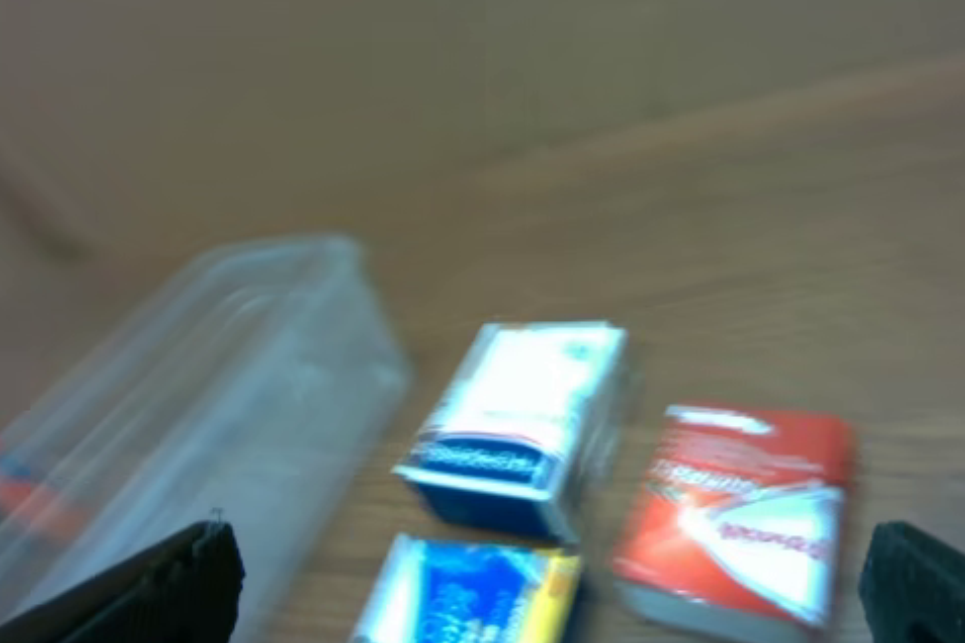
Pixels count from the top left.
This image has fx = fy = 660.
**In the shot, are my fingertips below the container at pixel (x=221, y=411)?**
Yes

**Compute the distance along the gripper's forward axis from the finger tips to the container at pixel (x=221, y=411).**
180 millimetres

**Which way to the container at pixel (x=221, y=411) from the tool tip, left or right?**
Left

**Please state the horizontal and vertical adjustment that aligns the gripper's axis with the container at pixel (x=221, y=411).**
Left: 147 millimetres, then down: 91 millimetres

